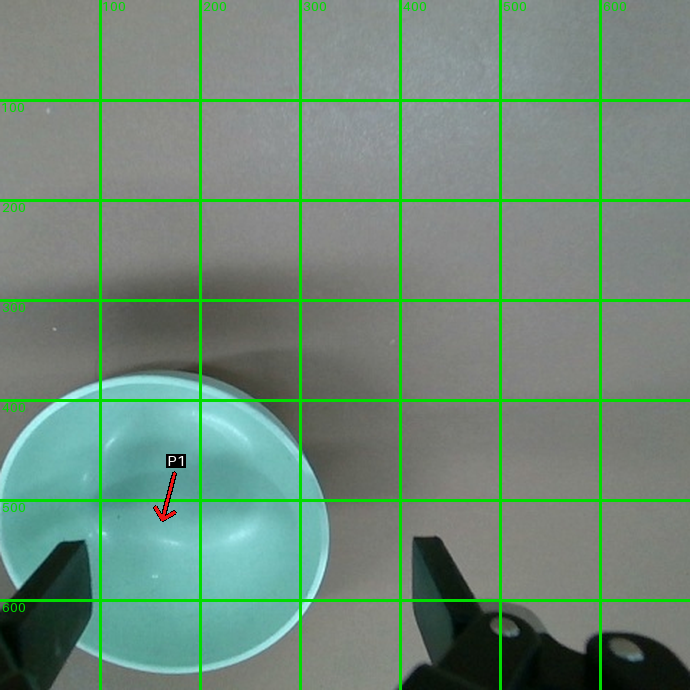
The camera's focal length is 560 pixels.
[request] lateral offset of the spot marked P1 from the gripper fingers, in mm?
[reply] Maybe 49 mm left.
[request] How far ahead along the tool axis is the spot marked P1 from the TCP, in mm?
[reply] That'd be 103 mm.
